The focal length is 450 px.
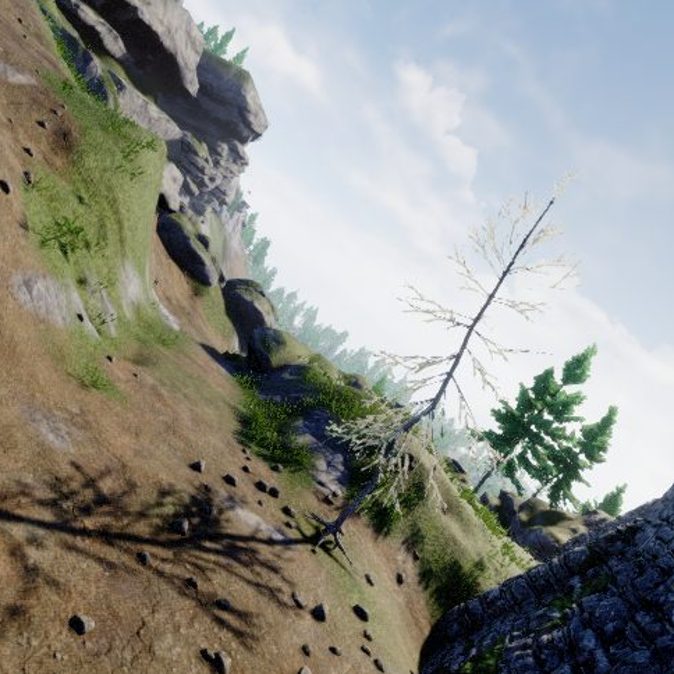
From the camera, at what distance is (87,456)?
6.75 m

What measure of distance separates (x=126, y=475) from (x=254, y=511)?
2929 mm

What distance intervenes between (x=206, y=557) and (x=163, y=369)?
331 inches

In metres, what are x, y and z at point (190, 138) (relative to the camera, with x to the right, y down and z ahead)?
(-23.98, -32.14, 70.98)

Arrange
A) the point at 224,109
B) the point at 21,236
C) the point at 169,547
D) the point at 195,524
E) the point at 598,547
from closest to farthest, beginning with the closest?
the point at 169,547, the point at 195,524, the point at 21,236, the point at 598,547, the point at 224,109

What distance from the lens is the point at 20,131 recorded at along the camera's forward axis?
12.9 metres

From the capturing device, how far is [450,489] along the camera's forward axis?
16687mm

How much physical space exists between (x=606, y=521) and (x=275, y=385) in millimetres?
24000

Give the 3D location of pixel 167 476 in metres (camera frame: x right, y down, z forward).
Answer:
(-3.05, 2.51, 7.89)

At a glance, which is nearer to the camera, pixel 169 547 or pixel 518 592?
pixel 169 547

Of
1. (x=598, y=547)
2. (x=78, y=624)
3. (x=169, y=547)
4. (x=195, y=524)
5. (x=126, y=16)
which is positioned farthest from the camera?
(x=126, y=16)

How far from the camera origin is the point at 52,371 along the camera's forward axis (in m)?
8.12

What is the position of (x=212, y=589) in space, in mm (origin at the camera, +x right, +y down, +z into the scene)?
(-1692, 3398, 5961)

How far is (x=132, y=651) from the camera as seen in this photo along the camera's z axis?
4.33 meters

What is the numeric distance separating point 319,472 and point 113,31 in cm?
6303

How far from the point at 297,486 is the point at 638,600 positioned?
24.2 ft

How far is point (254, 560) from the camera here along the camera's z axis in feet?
24.1

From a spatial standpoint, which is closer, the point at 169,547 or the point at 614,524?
the point at 169,547

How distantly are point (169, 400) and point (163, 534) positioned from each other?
569 centimetres

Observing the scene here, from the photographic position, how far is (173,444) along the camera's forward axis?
30.4ft

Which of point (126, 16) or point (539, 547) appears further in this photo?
point (126, 16)

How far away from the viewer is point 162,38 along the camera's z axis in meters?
57.3

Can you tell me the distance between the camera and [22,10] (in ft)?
68.8
